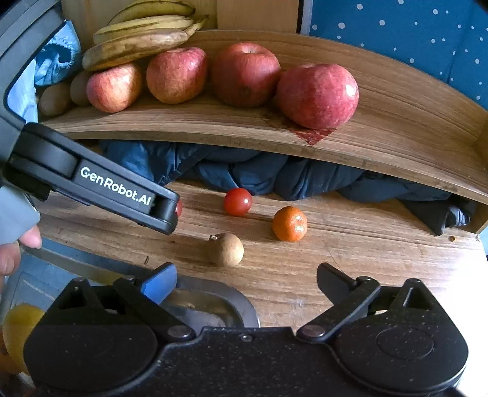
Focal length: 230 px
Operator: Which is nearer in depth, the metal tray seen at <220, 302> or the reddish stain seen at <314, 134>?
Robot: The metal tray
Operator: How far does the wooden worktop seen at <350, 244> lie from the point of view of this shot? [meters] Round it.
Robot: 0.20 meters
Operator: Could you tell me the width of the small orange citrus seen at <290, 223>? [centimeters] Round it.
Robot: 3 centimeters
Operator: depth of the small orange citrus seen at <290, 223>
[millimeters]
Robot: 183 millimeters
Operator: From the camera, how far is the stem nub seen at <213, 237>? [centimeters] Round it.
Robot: 17 centimeters
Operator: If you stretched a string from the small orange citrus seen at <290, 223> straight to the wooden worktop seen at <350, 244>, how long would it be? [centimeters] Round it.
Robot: 7 centimeters
